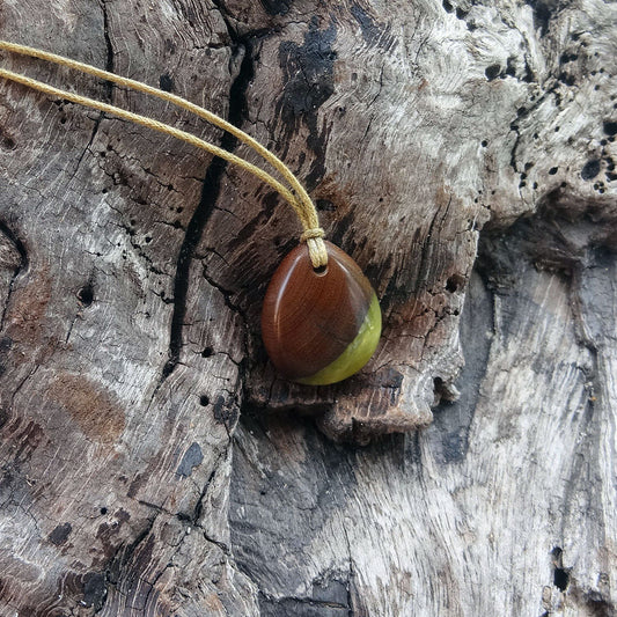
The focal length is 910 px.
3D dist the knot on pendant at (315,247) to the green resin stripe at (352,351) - 0.028 metres.
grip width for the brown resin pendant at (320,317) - 0.029 metres.
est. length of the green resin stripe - 0.024 metres.
